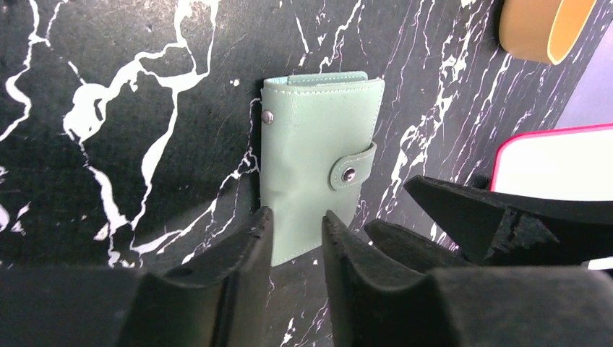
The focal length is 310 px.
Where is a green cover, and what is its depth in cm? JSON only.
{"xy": [322, 105], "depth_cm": 14.9}
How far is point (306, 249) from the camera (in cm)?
19.9
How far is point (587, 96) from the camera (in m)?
0.600
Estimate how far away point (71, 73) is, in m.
0.099
